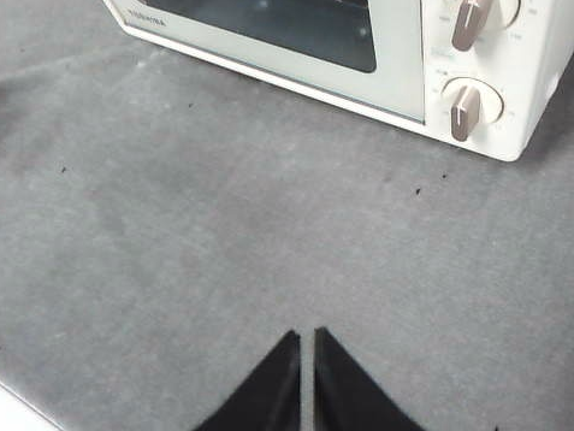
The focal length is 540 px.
Point (120,12) vs point (572,346): is the first one nearer the camera? -> No.
If I'm looking through this camera, how far away is point (459,220)? Measure in metres. Round it. -> 0.37
Find the distance between point (526,254) and point (27,99). Measure in metres. Round it. -> 0.46
Is the oven near (392,27) nearer than 0.14 metres to the camera or not? -> No.
Which has the larger depth value, point (27,99) or point (416,122)? -> point (27,99)
Tell me the distance from the viewpoint to point (386,248). Measure in metres. Round it. -> 0.37
Guess how far point (526,254) is from the lens. Measure in metres. Round it. -> 0.35
